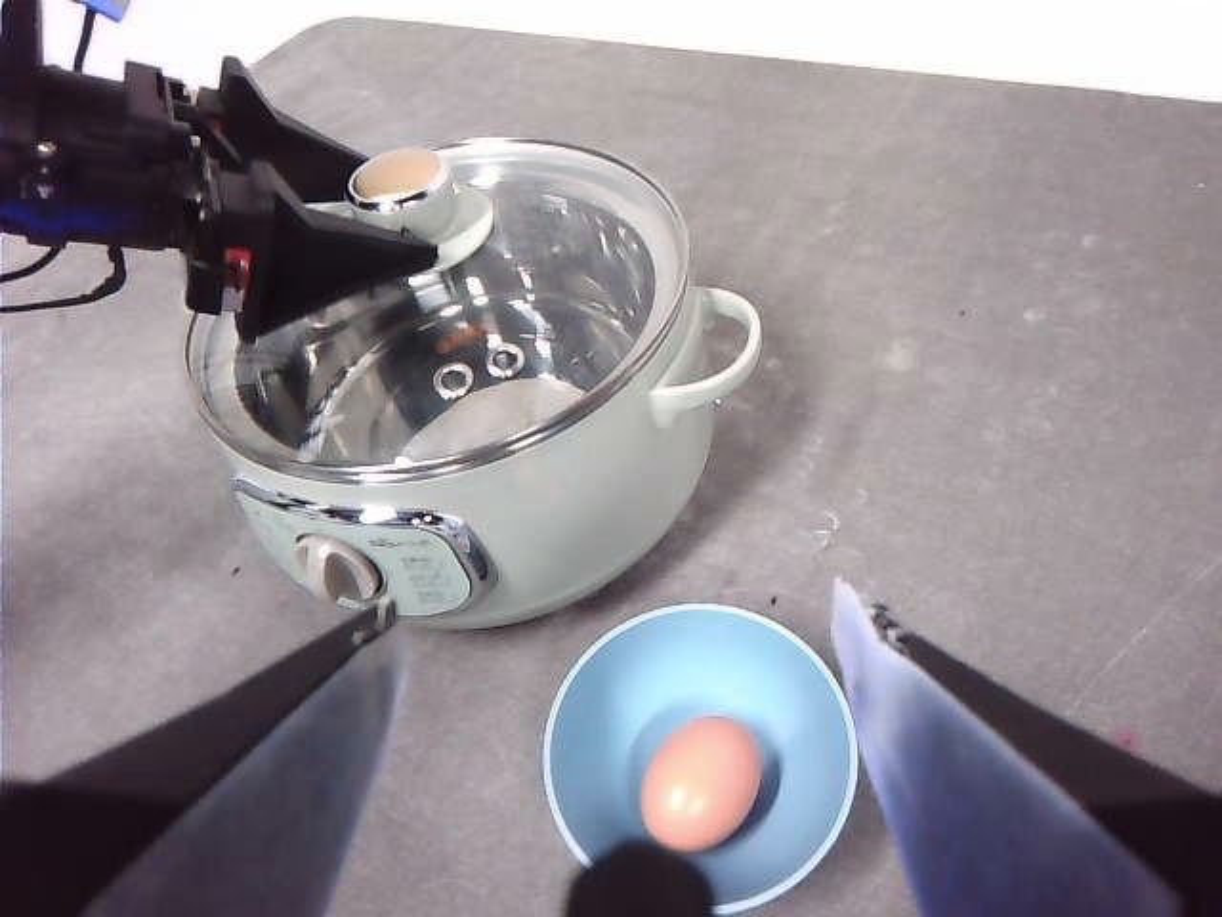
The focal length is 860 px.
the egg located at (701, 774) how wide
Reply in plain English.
The egg located at (701, 774): about 42 millimetres.
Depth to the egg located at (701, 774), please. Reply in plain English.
Somewhere near 340 millimetres.
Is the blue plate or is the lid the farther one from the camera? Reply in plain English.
The lid is deeper.
